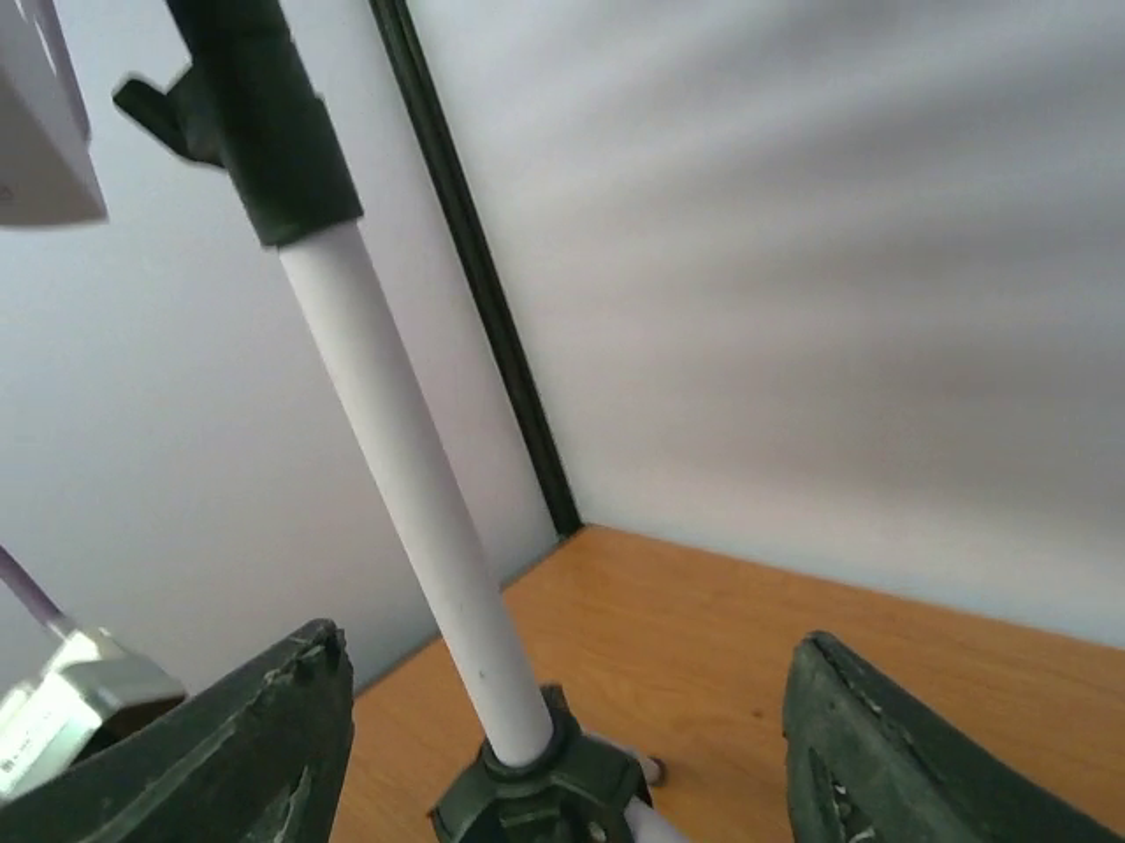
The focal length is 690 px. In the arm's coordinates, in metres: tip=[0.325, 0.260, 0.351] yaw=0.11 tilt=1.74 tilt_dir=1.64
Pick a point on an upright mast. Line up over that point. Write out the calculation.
Upright mast: at (405, 457)
Spot straight below the gripper: below the image
Offset right in the image ≈ -0.041 m
Offset up in the image ≈ 0.080 m
Image right, in the arm's axes = (cos(yaw), sin(yaw)) = (cos(0.11), sin(0.11)) = (0.994, 0.110)
Image up, in the arm's axes = (-sin(yaw), cos(yaw)) = (-0.110, 0.994)
Move = offset right × image right + offset up × image up = -0.041 × (0.994, 0.110) + 0.080 × (-0.110, 0.994) = (-0.050, 0.075) m
Goal = tip + move = (0.325, 0.260) + (-0.050, 0.075) = (0.275, 0.335) m
Distance to move = √((-0.050)² + 0.075²) = 0.090 m
Already lined up (within 0.02 m)? 0.090 ≥ 0.02, so no
